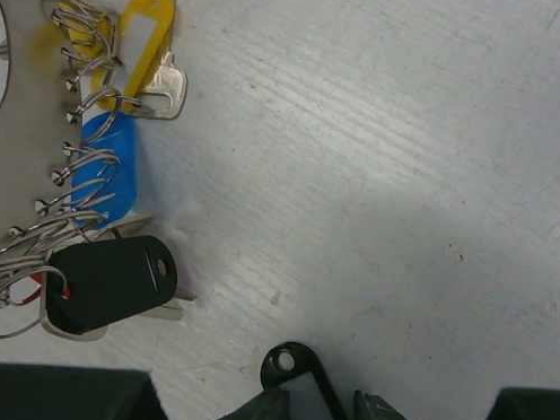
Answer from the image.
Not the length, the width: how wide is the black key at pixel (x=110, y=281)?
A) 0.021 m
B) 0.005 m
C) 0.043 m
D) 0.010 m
A

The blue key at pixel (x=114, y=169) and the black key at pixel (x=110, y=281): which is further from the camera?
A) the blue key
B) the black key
A

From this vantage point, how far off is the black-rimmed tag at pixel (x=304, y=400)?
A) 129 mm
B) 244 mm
A

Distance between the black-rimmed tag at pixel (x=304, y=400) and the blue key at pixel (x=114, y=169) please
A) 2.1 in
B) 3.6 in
B

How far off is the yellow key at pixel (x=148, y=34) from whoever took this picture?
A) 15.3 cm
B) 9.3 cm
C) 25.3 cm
A

